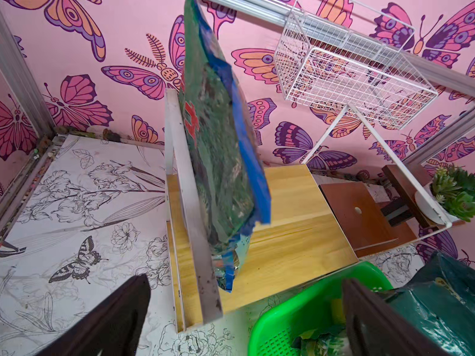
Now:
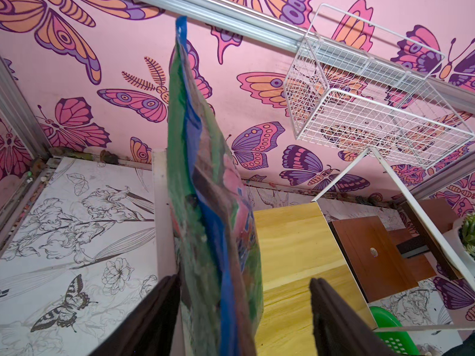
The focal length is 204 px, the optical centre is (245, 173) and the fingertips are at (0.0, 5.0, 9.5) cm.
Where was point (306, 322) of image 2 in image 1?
[297, 254]
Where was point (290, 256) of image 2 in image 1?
[282, 205]
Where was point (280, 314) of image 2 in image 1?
[273, 247]
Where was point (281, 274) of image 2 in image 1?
[274, 218]
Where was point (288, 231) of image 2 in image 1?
[280, 185]
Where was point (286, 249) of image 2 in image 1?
[279, 199]
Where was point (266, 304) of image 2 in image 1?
[260, 240]
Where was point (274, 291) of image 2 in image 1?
[267, 231]
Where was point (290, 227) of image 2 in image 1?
[282, 183]
